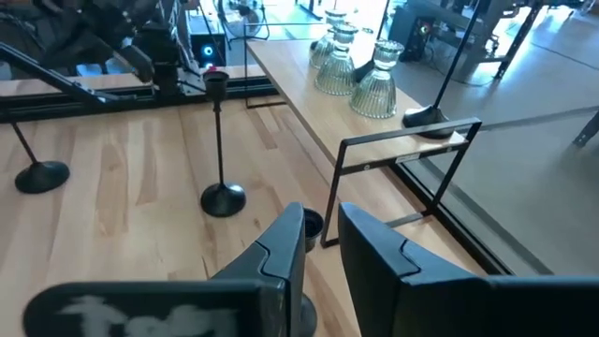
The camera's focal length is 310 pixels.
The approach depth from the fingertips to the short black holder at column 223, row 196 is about 32 centimetres.
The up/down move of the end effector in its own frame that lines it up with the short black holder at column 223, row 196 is 15 centimetres down.
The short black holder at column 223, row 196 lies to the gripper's left.
